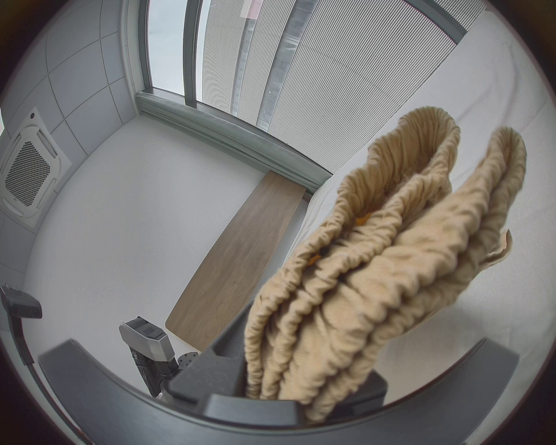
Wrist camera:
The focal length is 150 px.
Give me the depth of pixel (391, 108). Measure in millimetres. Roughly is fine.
Seen from the camera, pixel (391, 108) lies at a depth of 594 mm.

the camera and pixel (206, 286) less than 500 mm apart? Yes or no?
no

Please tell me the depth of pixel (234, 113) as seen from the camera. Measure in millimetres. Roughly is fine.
Along the camera's viewing axis, pixel (234, 113) is 1151 mm out.

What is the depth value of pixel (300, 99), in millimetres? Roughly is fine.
The range from the camera to pixel (300, 99) is 831 mm.

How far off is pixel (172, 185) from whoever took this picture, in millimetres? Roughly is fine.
Relative to the camera, pixel (172, 185) sits at a depth of 1090 mm.

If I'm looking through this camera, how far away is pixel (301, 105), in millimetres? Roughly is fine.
Pixel (301, 105) appears at a camera distance of 866 mm.

